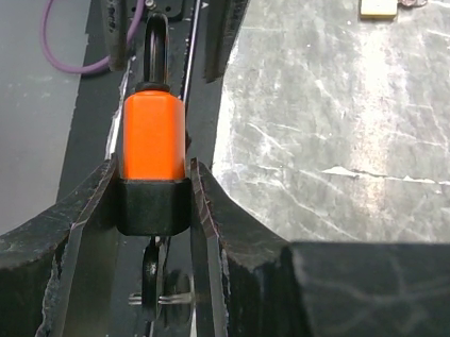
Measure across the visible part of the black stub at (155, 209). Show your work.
Real size ≈ 1.5 cm
Opposite edges: (155, 181), (155, 235)
Apparent size = 235 − 181 = 54 px
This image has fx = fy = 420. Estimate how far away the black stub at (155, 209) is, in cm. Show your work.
Depth = focal length × real size ÷ apparent size = 420 × 1.5 ÷ 54 = 11.7 cm
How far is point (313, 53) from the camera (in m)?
0.410
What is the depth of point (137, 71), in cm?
45.3
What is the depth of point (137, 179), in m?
0.122
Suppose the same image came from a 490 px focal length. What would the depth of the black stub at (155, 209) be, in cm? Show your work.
Depth = focal length × real size ÷ apparent size = 490 × 1.5 ÷ 54 = 13.6 cm
